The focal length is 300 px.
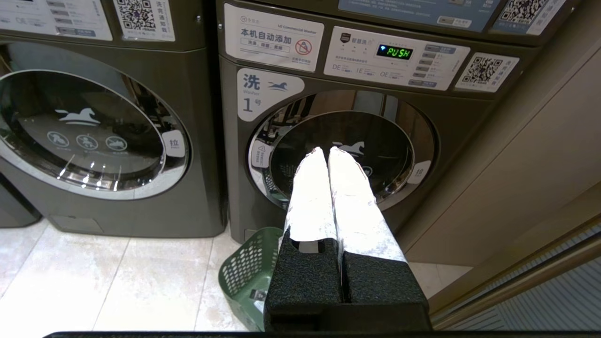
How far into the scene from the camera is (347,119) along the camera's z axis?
765 millimetres

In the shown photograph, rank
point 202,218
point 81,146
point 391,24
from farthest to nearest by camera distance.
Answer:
point 202,218
point 81,146
point 391,24

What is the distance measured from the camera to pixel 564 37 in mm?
620

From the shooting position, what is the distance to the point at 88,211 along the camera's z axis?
1.079 metres

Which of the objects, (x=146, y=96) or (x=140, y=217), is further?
(x=140, y=217)

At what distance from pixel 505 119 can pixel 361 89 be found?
40.0 centimetres

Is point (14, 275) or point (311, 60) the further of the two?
point (14, 275)

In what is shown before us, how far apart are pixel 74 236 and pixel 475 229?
155.2 cm

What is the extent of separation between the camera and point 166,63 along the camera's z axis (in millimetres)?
666

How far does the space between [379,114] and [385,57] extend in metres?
0.160

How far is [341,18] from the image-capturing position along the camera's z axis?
562mm

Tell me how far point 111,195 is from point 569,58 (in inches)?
49.79

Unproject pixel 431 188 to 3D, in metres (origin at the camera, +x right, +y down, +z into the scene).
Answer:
(0.429, 0.063, 1.017)

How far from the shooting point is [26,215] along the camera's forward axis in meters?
1.163

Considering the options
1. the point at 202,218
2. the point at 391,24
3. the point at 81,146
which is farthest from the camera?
the point at 202,218

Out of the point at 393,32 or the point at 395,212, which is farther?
the point at 395,212

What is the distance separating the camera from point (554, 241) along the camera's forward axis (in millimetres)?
559

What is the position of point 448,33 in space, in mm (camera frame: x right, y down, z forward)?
(278, -259, 580)

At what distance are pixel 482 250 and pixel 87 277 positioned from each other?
5.119 ft

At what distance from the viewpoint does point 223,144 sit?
0.942 metres

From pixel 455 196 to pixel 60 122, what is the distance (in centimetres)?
115.5

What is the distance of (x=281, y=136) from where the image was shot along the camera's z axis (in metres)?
0.805

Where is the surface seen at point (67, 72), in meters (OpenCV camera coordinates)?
(-0.518, -0.215, 0.671)
